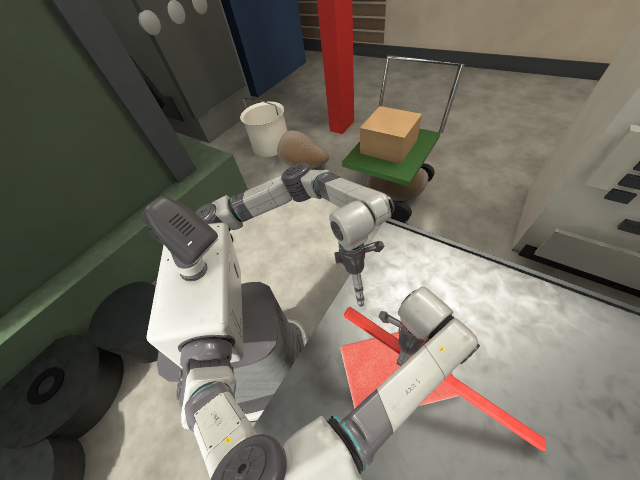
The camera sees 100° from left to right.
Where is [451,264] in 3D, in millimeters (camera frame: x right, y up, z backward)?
(525, -98, -1072)

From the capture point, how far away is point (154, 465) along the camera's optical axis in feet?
4.888

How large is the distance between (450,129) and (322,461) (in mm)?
3417

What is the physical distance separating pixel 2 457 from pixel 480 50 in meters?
5.836

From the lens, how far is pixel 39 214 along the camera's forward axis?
1632 millimetres

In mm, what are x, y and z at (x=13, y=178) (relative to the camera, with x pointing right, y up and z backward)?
(-1693, 340, -1485)

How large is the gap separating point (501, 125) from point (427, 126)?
2.523 ft

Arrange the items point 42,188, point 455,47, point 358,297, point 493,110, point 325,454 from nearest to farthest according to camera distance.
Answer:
1. point 325,454
2. point 358,297
3. point 42,188
4. point 493,110
5. point 455,47

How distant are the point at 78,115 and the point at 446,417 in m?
2.364

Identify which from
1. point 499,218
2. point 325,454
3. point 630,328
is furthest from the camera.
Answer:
point 499,218

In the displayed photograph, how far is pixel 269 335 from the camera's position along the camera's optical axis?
0.964 metres

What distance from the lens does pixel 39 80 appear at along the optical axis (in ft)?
4.692

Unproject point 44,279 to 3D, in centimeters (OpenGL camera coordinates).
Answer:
(-181.9, -26.1, -177.5)

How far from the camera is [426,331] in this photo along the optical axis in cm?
47.0

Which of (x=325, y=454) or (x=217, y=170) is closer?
(x=325, y=454)

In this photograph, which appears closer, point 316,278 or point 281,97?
point 316,278

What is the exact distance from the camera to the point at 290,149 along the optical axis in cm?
266.4

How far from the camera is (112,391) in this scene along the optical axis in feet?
5.590

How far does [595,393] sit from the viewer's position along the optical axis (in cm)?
77.2

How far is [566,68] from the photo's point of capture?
131.08 inches

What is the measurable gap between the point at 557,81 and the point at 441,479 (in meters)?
4.560

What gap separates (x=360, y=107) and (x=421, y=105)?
2.506 feet

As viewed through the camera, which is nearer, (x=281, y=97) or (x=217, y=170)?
(x=217, y=170)
